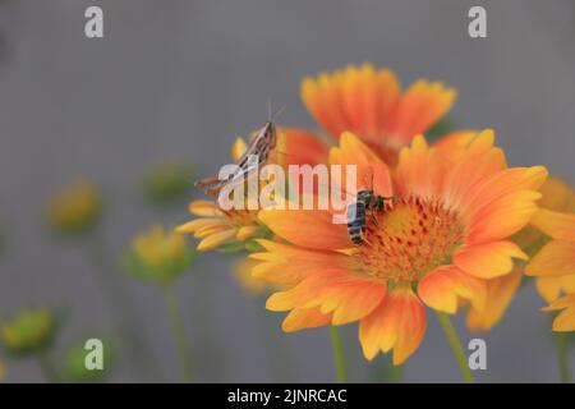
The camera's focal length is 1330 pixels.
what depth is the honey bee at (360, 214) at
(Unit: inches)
12 in

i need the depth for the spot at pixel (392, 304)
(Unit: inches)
12 in

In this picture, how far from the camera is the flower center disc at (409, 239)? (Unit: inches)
12 in

